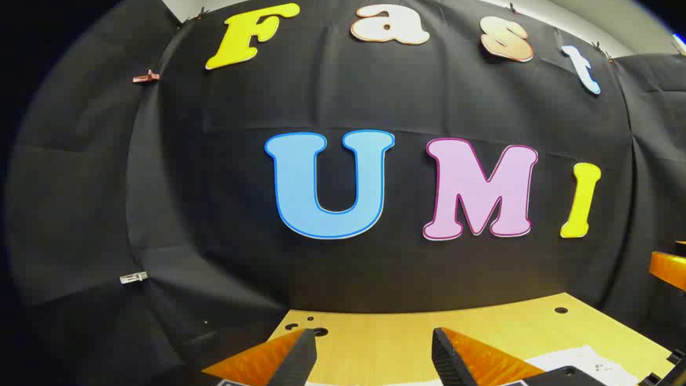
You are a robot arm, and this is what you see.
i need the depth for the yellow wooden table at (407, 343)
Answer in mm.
560 mm
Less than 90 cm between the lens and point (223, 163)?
yep
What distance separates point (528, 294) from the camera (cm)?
64.1 cm
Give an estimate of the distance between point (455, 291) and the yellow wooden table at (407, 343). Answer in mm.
240 mm
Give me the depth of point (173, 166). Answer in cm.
66.5 cm
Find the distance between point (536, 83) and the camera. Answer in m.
0.519 m
